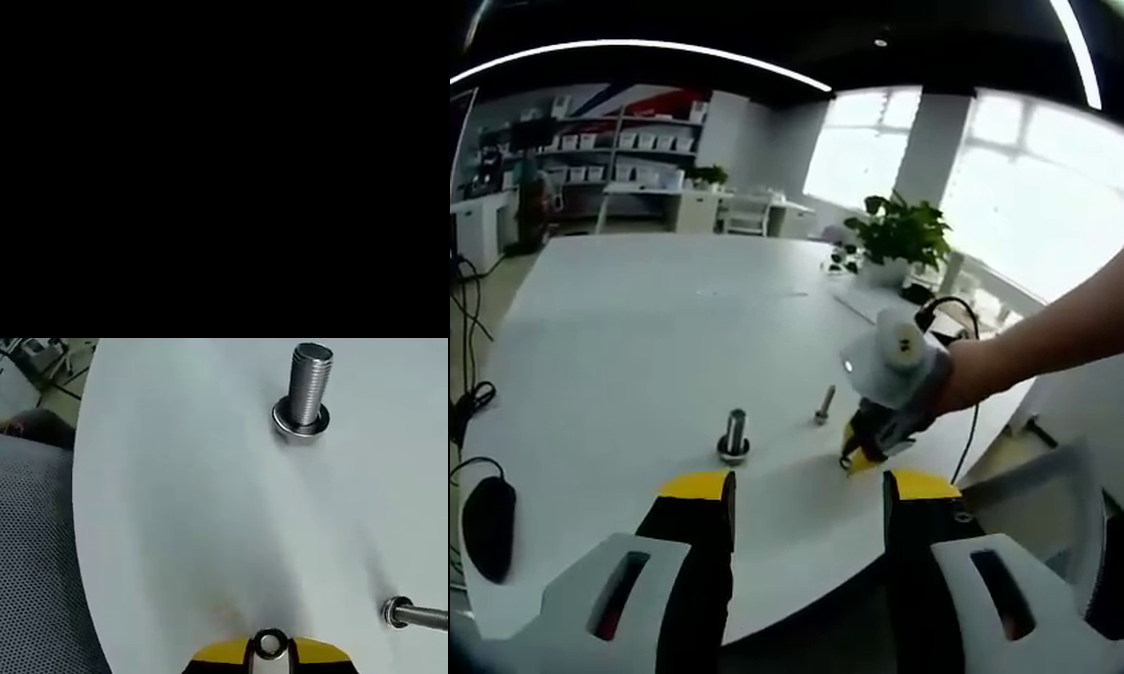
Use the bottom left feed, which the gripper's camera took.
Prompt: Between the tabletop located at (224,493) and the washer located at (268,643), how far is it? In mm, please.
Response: 92

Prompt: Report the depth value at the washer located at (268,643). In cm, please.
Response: 11.1

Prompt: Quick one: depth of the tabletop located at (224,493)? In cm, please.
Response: 14.3

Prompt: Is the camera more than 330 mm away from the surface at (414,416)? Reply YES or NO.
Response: NO.

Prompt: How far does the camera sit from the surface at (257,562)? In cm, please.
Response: 12.7

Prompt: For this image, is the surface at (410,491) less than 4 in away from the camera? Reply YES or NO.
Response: NO.

